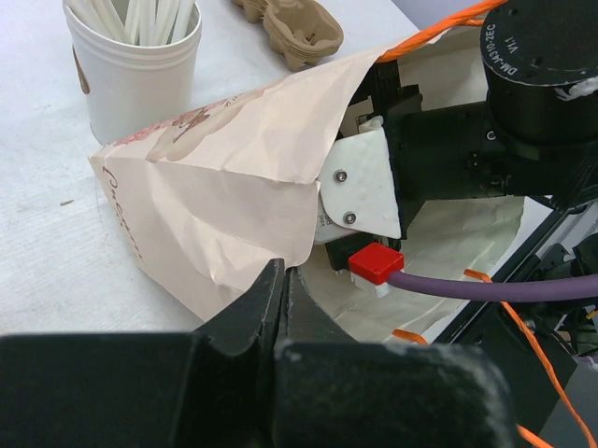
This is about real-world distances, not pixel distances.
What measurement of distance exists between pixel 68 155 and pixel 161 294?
0.596 ft

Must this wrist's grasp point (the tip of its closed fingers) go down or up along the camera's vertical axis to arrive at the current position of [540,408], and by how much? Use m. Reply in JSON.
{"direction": "down", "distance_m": 0.199}

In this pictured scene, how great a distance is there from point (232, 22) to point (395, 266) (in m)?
0.529

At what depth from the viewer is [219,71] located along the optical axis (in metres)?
0.508

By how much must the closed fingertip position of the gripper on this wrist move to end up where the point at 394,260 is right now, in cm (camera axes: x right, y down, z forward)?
(5.2, -0.1, 2.8)

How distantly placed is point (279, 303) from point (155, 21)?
1.048 feet

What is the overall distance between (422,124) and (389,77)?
3.3 centimetres

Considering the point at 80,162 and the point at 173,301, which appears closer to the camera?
the point at 173,301

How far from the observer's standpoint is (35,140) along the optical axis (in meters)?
0.380

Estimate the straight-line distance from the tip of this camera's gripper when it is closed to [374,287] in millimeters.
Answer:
54

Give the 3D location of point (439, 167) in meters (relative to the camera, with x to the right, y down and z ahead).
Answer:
(0.081, -0.035, 0.209)

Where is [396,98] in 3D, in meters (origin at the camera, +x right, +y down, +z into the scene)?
(0.058, -0.075, 0.212)

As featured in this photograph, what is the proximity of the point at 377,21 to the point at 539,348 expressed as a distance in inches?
24.21

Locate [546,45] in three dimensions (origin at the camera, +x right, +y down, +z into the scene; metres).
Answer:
(0.090, -0.067, 0.132)

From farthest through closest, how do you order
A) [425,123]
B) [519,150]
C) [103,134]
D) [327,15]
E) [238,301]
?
[327,15]
[103,134]
[425,123]
[519,150]
[238,301]

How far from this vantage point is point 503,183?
0.651ft

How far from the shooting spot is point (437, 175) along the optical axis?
212 millimetres

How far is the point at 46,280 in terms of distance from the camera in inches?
12.91

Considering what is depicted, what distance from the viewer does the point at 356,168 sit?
171 mm

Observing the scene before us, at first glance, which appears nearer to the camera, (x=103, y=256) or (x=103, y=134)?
(x=103, y=256)

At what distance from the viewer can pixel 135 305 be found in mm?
343

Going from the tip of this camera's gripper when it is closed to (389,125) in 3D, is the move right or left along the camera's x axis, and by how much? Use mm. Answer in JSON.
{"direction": "right", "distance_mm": 56}

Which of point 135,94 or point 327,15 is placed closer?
point 135,94

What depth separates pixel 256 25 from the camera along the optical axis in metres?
0.576

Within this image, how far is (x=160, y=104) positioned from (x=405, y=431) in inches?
14.75

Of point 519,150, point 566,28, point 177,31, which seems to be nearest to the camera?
point 566,28

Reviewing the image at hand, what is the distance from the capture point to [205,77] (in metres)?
0.495
